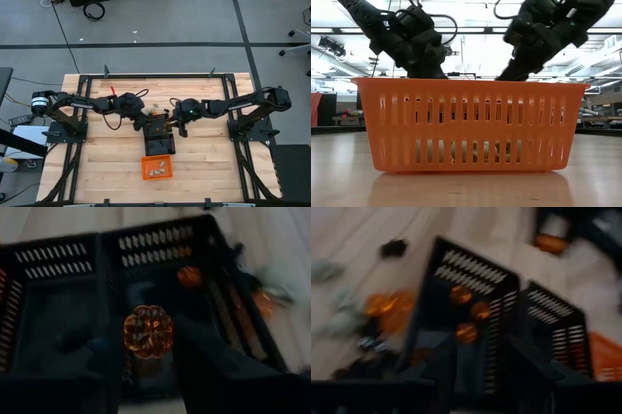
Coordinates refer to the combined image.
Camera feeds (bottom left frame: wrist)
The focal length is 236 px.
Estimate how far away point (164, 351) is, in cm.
9.5
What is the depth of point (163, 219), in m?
0.30
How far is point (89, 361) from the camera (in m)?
0.06
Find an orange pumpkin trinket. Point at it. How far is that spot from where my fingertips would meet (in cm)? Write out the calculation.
Where the fingertips would meet: at (146, 326), depth: about 10.9 cm
Orange pumpkin trinket: at (147, 329), depth: about 9.7 cm
Ahead = object depth - fingertip depth = 9.7 - 10.9 = -1.2 cm
Right of the fingertips: about 0.0 cm
Down from the fingertips: about 0.0 cm
Distance = sqrt(ahead^2 + right^2 + down^2) = sqrt((-1.2)^2 + 0.0^2 + 0.0^2) = 1.2 cm
